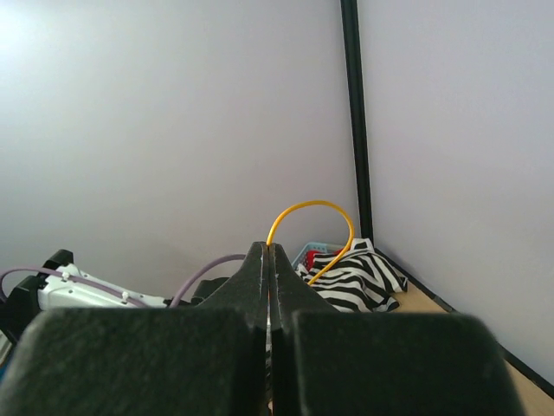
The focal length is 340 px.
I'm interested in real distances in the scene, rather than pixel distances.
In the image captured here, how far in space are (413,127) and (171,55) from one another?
595 mm

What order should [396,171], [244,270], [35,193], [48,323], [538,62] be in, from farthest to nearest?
[396,171] → [35,193] → [538,62] → [244,270] → [48,323]

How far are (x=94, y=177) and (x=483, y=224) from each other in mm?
890

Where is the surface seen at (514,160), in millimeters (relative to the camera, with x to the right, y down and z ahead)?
(412, -86, 589)

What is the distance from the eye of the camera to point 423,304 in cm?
89.1

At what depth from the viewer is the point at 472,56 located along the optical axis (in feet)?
1.966

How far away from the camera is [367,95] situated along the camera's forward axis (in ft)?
3.084

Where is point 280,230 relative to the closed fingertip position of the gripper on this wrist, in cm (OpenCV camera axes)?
(0.8, 4.7, 91.4)

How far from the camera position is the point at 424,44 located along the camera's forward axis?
0.691 meters

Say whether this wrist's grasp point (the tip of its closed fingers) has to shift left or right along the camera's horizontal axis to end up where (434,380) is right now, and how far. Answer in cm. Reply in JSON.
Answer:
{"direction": "right", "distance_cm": 1.9}

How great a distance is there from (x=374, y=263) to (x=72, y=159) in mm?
801

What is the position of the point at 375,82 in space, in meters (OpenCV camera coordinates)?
(0.252, -0.334, 0.887)

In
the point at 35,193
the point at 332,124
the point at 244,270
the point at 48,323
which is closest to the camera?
the point at 48,323

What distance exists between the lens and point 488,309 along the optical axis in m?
0.770

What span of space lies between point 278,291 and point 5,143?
2.941ft

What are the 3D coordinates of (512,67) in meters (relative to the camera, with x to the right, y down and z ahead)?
(0.375, -0.229, 0.539)

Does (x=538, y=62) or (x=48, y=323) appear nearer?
(x=48, y=323)

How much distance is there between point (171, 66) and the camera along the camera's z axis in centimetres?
79.8

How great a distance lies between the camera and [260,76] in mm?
880

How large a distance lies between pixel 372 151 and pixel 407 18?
37.4 centimetres

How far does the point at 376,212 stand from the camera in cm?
109.6

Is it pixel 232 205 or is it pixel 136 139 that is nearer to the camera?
pixel 136 139

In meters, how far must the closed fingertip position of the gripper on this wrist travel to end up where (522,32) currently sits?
0.594

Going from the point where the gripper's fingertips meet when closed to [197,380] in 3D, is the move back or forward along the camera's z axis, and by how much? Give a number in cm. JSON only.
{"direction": "back", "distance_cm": 11.8}

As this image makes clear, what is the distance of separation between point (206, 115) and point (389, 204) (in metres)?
0.580

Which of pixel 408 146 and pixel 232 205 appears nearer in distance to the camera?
pixel 408 146

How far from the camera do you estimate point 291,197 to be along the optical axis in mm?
1036
